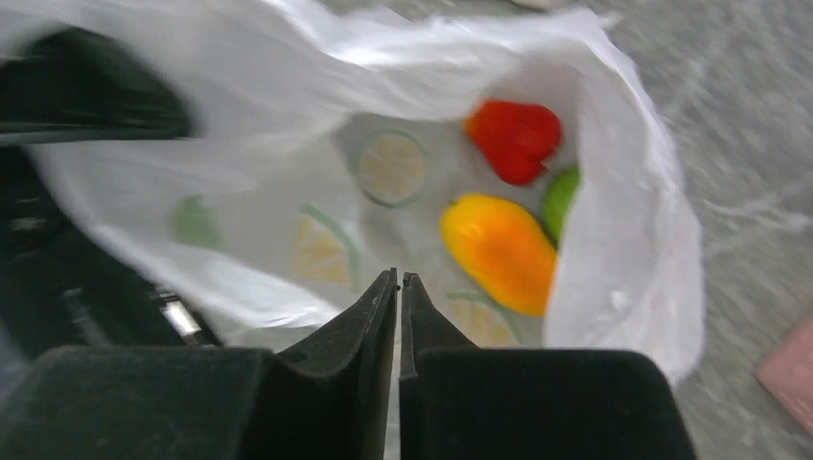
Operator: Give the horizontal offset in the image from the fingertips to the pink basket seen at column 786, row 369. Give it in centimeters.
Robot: 29.6cm to the right
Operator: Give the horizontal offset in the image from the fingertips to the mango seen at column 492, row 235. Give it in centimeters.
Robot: 6.1cm to the right
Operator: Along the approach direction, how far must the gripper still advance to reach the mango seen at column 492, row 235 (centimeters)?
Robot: 10.7cm
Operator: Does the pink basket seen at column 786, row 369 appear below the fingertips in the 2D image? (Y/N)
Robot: Y
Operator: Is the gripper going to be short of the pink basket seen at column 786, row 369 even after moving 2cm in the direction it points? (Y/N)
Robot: Y
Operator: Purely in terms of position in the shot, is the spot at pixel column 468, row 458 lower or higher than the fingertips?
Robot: lower
